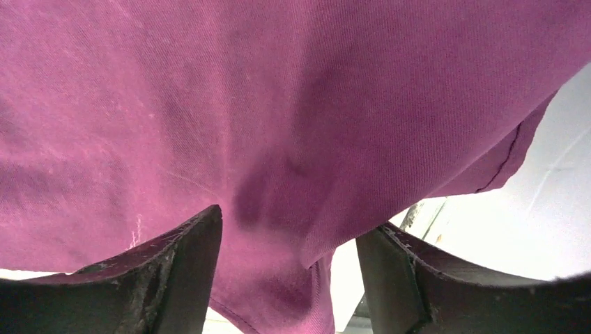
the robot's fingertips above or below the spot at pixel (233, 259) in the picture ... Above.
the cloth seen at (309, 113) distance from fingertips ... 5.0 cm.
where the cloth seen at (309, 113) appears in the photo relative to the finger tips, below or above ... Above.
